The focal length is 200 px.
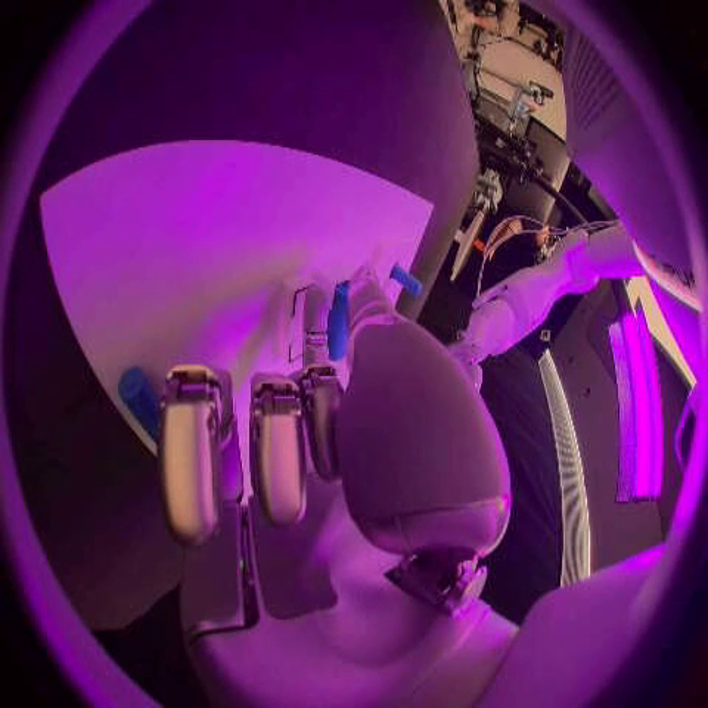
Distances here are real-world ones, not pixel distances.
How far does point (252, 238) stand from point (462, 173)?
0.461 m

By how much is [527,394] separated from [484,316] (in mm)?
1960

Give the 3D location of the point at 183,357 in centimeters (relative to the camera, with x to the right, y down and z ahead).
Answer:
(-9.2, 0.2, 8.9)

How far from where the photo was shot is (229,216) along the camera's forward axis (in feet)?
0.250

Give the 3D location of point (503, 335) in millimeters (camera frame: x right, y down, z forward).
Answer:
(320, -29, 339)

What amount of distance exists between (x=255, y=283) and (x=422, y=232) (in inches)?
11.31

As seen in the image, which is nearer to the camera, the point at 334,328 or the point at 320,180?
the point at 320,180

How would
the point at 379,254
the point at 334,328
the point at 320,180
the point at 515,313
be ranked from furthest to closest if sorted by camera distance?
1. the point at 515,313
2. the point at 379,254
3. the point at 334,328
4. the point at 320,180

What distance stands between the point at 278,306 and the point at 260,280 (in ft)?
0.079

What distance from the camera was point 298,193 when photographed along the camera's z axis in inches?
3.94

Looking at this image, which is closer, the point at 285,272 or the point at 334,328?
the point at 285,272

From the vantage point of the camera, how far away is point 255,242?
95 millimetres

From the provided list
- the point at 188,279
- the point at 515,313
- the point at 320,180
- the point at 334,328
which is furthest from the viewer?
the point at 515,313

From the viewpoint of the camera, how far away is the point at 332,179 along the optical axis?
0.112 m

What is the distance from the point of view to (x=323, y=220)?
0.412ft

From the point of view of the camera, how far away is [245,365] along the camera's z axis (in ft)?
0.438

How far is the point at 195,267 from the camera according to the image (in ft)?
0.245

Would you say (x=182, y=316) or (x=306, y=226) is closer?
(x=182, y=316)

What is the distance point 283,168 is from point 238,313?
0.233 feet

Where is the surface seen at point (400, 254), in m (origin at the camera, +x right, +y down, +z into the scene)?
(0.072, -0.110, 0.260)

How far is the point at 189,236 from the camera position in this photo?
0.215ft

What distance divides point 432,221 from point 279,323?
319 millimetres

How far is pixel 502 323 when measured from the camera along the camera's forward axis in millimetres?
338
